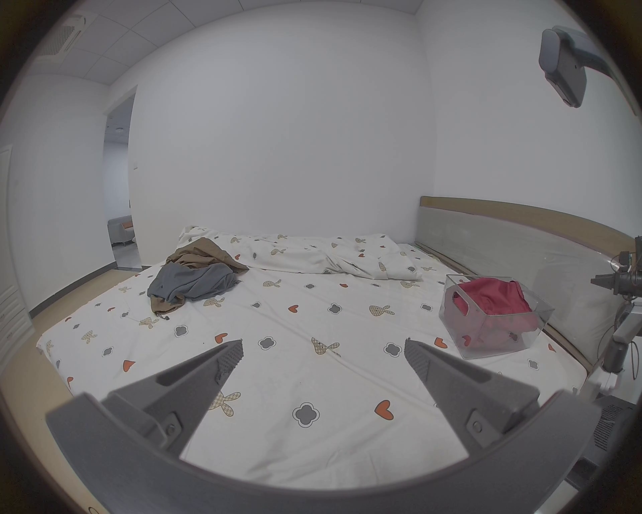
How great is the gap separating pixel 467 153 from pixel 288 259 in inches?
54.14

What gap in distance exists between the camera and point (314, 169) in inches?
47.81

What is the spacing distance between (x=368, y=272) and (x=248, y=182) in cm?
111.7

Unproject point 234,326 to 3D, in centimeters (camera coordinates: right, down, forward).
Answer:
(-26.4, 20.9, 47.8)

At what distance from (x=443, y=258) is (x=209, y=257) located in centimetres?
134.8

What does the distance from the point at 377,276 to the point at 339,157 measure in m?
0.946

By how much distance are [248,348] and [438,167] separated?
1.737 m

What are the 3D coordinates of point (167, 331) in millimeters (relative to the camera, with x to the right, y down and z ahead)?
(-481, 230, 406)

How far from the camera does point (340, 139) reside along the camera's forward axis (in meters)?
1.142

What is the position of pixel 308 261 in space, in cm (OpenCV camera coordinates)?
(-6.2, 1.5, 88.6)

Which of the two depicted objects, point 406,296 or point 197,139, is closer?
point 406,296

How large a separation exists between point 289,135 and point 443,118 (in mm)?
1270

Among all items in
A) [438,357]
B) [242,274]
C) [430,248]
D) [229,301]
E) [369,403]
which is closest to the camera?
[438,357]

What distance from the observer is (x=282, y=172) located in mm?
1216

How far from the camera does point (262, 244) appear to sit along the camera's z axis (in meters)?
1.075

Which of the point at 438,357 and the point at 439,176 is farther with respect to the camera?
the point at 439,176

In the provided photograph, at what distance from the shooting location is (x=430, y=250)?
1.164 m

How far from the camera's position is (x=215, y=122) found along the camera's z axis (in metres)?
1.036

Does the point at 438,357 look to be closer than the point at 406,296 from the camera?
Yes

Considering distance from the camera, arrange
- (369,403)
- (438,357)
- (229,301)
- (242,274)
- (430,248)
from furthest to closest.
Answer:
(430,248) → (242,274) → (229,301) → (369,403) → (438,357)

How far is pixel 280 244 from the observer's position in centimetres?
112.8

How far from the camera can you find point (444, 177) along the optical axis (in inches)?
44.69

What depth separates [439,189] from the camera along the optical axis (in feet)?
3.969
